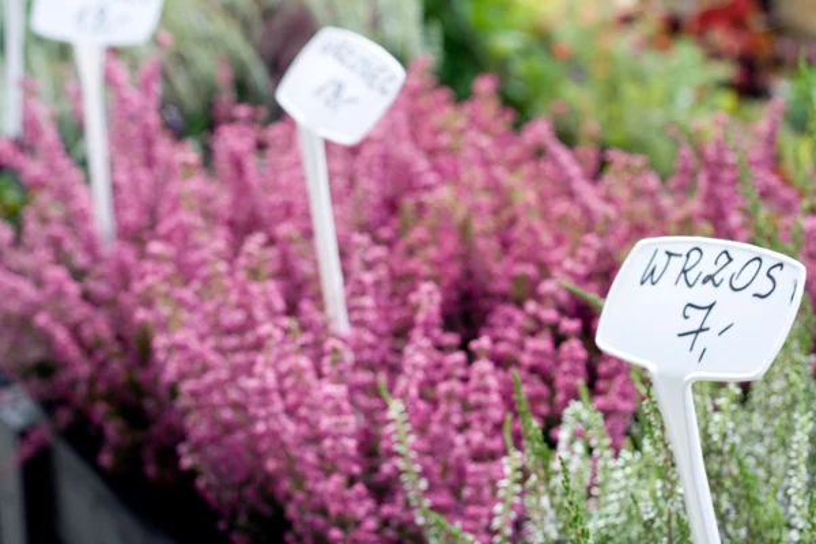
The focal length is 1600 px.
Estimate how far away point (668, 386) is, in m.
0.590
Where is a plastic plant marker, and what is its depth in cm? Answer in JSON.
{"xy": [340, 117], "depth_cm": 79.8}
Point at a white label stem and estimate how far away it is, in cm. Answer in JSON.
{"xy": [323, 227], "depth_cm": 80.0}
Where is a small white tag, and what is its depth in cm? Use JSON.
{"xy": [702, 308], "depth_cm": 59.1}
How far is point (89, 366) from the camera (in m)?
0.904
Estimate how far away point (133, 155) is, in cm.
103.1
